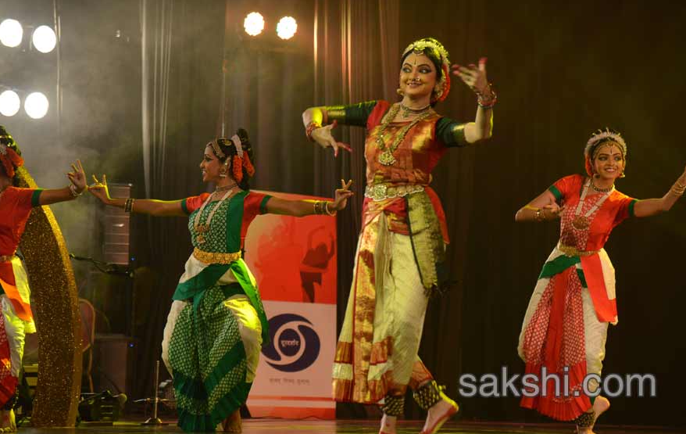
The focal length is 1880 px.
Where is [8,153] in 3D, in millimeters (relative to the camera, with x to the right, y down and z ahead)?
(-1675, -317, 9398)

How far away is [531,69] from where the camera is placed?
14.7 metres

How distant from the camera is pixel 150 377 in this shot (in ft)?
53.9

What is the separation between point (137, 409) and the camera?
51.8 feet

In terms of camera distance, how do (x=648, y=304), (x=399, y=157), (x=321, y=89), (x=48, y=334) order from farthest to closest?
(x=321, y=89)
(x=648, y=304)
(x=48, y=334)
(x=399, y=157)

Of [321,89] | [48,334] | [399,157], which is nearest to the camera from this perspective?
[399,157]

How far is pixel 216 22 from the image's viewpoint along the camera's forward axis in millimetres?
16449

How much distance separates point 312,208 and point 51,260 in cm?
160

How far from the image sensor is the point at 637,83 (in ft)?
45.4

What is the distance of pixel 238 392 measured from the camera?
9292 mm

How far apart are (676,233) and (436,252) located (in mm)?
5731

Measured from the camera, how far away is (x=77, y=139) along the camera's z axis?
55.4ft

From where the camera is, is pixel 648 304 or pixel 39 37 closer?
pixel 648 304

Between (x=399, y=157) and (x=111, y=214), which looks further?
(x=111, y=214)

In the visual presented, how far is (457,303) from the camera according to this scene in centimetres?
1465

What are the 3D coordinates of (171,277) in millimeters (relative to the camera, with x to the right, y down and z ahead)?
(-1486, 528, 16271)

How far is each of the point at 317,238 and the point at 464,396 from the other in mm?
1713

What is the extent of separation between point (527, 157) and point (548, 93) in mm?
523

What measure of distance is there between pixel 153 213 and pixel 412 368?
91.9 inches

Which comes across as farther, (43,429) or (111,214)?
(111,214)

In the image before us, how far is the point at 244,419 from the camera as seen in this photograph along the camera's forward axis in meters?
14.2

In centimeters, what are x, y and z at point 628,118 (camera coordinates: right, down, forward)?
(211, -73, 1387)

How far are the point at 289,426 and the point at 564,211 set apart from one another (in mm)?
2278
